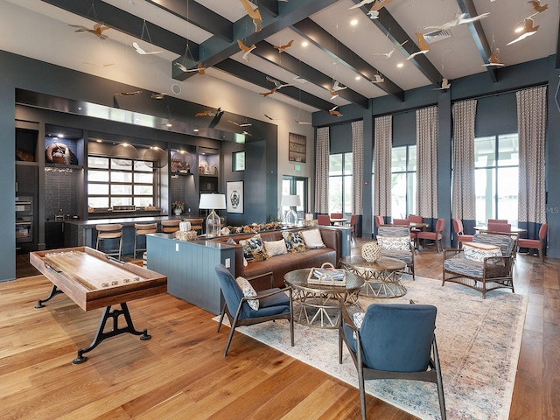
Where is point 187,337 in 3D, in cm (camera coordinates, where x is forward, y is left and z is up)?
(317, 97, -133)

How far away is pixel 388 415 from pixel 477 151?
8.71m

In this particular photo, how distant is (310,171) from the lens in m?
11.8

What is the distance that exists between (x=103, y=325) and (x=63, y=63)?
499 cm

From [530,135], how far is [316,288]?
790cm

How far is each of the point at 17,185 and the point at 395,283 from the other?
8.24m

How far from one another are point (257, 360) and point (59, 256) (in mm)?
2879

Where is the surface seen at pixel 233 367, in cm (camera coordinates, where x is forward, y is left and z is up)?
(260, 40, -136)

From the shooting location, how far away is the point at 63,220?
7.71 meters

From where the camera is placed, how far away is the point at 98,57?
583 centimetres

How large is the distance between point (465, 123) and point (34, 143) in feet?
36.9

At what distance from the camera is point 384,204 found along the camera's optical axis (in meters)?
10.2

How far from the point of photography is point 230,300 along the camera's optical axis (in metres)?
2.90

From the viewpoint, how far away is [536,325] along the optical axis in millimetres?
3486

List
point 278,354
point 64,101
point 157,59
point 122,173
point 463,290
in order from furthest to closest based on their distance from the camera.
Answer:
1. point 122,173
2. point 157,59
3. point 64,101
4. point 463,290
5. point 278,354

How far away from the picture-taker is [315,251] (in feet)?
18.2

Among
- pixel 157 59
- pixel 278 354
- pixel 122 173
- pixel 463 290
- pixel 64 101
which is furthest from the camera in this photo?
pixel 122 173

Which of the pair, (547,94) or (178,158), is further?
(178,158)

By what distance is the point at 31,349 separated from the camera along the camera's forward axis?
287 cm

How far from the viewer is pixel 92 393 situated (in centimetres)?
226

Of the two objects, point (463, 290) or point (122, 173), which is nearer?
point (463, 290)

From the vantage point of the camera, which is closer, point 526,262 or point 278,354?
point 278,354

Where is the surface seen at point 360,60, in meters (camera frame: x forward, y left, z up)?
(7.29, -1.95, 3.59)
